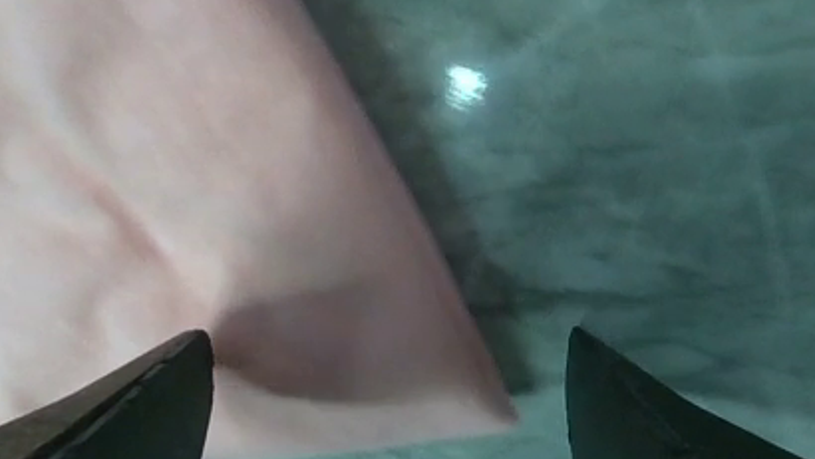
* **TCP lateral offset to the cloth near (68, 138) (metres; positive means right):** -0.059
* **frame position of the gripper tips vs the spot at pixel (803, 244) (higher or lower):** lower
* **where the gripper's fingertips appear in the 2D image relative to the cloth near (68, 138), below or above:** below
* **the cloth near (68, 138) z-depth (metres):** 0.144
